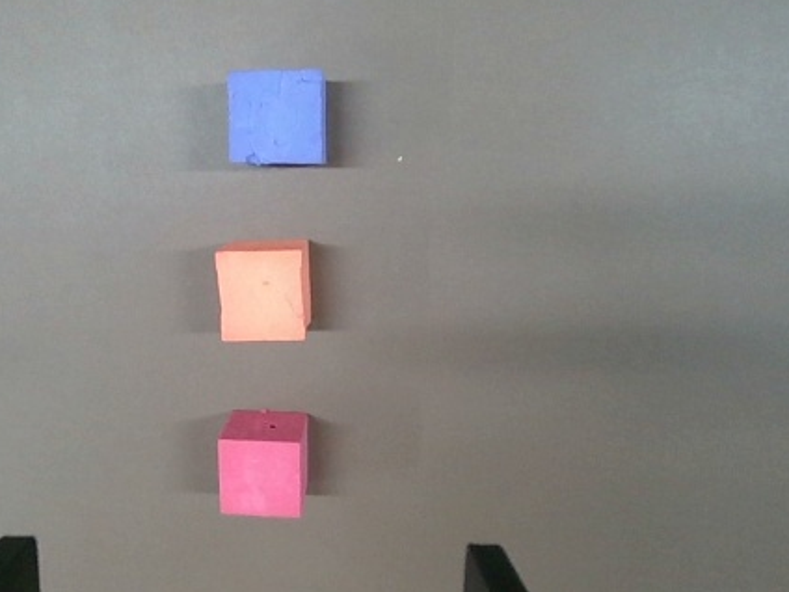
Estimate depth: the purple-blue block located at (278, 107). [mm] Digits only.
467
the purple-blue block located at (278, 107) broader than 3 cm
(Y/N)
Y
